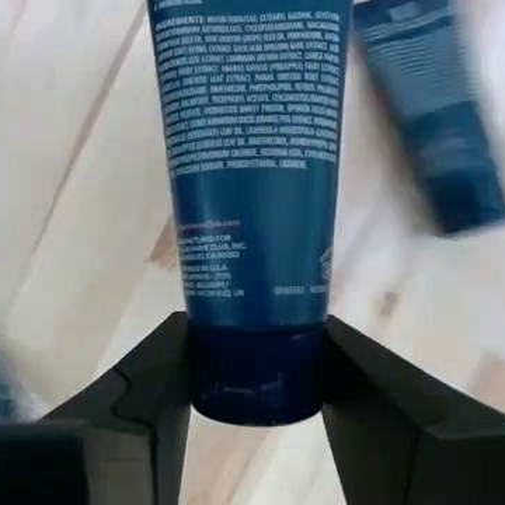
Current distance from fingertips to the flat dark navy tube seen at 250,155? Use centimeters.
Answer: 4.7 centimeters.
